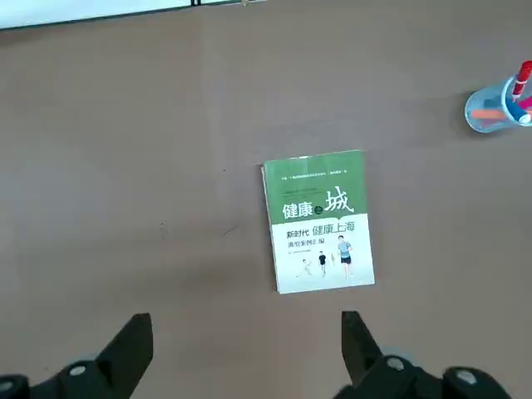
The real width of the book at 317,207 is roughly 0.17 metres.
